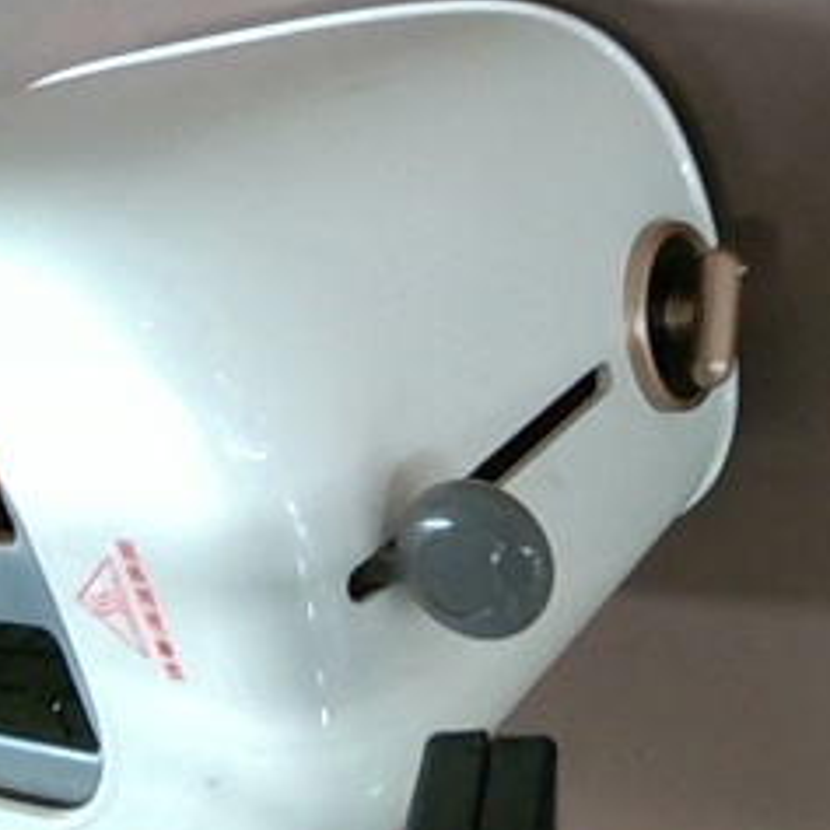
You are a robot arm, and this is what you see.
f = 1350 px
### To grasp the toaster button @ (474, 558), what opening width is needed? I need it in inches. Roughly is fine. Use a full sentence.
A grasp on the toaster button @ (474, 558) requires a jaw opening of about 1 inch.

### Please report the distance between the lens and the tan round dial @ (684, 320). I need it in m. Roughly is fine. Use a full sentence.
The camera sees the tan round dial @ (684, 320) at a depth of 0.28 metres.

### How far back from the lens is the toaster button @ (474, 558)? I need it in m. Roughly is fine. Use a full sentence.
The z-distance from the camera to the toaster button @ (474, 558) is 0.19 metres.

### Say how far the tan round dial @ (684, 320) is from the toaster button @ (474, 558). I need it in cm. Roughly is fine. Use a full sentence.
The toaster button @ (474, 558) lies at a distance from the tan round dial @ (684, 320) of about 10 centimetres.

